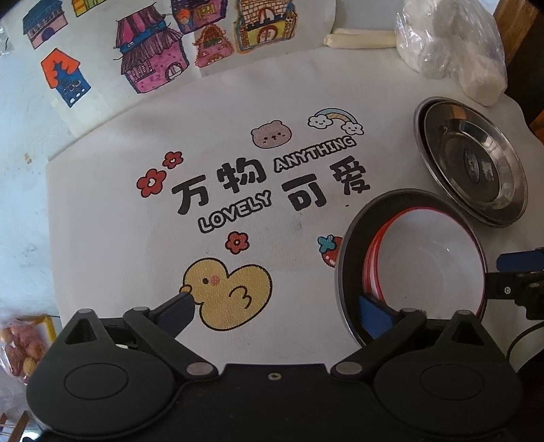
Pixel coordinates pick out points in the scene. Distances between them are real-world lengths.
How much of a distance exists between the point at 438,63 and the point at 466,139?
13.4cm

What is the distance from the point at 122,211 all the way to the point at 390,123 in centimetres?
29.8

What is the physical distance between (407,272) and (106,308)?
0.247 m

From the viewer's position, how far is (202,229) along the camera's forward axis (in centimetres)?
20.9

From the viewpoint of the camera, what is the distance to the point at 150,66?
0.223m

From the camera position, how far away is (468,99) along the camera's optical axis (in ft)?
0.879

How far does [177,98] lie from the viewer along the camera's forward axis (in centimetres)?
25.6

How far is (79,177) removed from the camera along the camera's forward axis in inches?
8.89

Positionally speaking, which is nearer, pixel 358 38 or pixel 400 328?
pixel 400 328

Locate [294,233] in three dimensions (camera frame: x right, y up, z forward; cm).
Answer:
(1.6, 0.0, 20.7)

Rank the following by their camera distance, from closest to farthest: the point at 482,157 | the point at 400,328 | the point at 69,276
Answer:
the point at 400,328 → the point at 69,276 → the point at 482,157

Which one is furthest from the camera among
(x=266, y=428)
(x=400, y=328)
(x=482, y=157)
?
(x=482, y=157)

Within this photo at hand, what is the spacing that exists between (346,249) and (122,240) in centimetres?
19.2

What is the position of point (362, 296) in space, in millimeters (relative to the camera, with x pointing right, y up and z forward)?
(49, -35, 133)

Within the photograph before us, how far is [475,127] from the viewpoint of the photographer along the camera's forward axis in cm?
22.2

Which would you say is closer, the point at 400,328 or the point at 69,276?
the point at 400,328

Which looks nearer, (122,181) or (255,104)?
(122,181)

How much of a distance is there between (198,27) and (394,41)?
0.289 meters

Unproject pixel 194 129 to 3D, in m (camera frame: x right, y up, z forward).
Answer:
(-0.083, 0.110, 0.241)

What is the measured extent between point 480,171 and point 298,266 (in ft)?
0.796

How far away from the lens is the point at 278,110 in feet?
0.815

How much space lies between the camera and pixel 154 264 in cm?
19.9

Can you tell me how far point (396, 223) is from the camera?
0.484 ft
